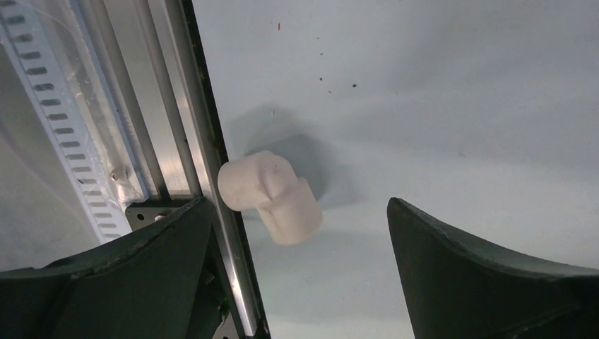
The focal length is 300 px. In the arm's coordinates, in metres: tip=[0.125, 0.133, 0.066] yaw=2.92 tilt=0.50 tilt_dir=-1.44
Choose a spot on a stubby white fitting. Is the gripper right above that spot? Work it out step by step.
Stubby white fitting: at (261, 185)
Going straight down, the gripper lands at: (314, 158)
Error right in the picture ≈ -0.029 m
Error up in the picture ≈ -0.007 m
Picture right, in the arm's axes = (cos(yaw), sin(yaw)) = (cos(2.92), sin(2.92)) = (-0.976, 0.220)
Picture up, in the arm's axes = (-sin(yaw), cos(yaw)) = (-0.220, -0.976)
Move = error right × picture right + error up × picture up = -0.029 × (-0.976, 0.220) + (-0.007) × (-0.220, -0.976) = (0.030, 0.000) m
Goal = tip + move = (0.125, 0.133) + (0.030, 0.000) = (0.155, 0.133) m
Distance to move = √(0.030² + 0.000²) = 0.030 m
Lined up (within 0.02 m)? 0.030 ≥ 0.02, so no
